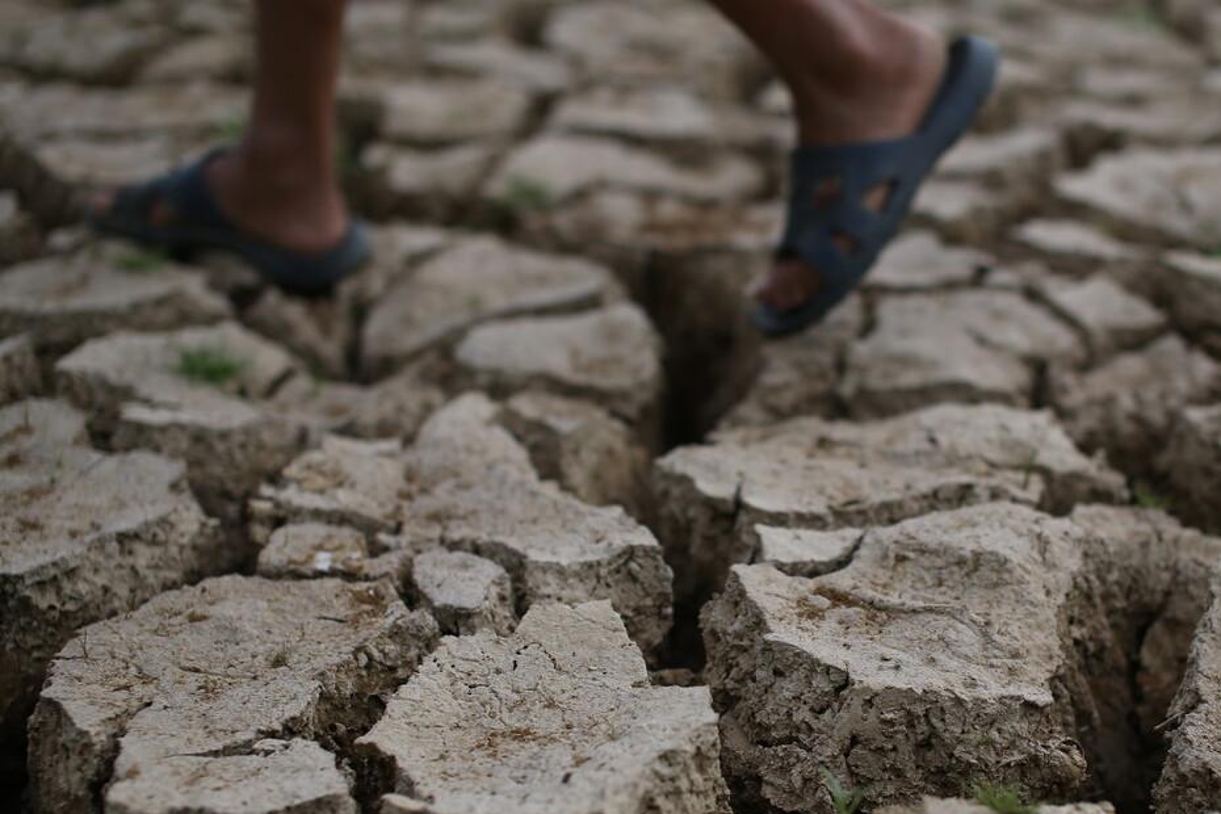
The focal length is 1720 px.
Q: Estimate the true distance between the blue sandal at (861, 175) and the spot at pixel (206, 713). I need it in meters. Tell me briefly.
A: Approximately 0.535 metres.
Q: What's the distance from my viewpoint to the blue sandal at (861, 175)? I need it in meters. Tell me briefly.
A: I'd say 1.113 metres.
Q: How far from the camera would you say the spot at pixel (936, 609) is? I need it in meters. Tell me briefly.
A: It's about 0.899 metres away.
